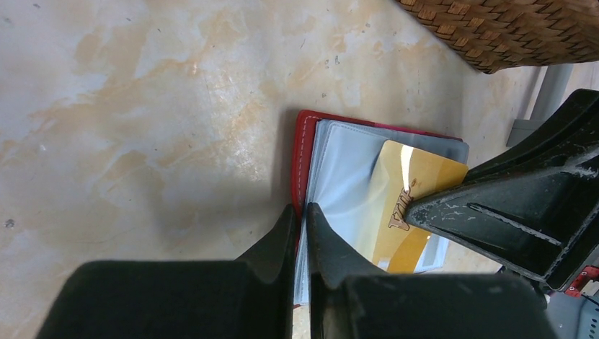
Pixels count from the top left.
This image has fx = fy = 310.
**Question:** Checking: how far is pixel x=398, y=114 from the gold-tan credit card at x=396, y=188?
[1] 0.082 m
[2] 0.047 m
**Answer:** 2

**Question:** Checking: how far is pixel x=473, y=137 from pixel x=374, y=155?
[1] 0.130 m
[2] 0.234 m
**Answer:** 1

**Question:** Checking: how far is pixel x=546, y=29 from pixel x=397, y=184?
[1] 0.073 m
[2] 0.110 m
**Answer:** 2

**Question:** Checking: how far is pixel x=15, y=208 from pixel x=65, y=248? (in meters)
**Answer:** 0.019 m

**Question:** Is it pixel x=65, y=248 or the gold-tan credit card at x=396, y=188 that's closer to the camera?
[1] the gold-tan credit card at x=396, y=188
[2] pixel x=65, y=248
**Answer:** 2

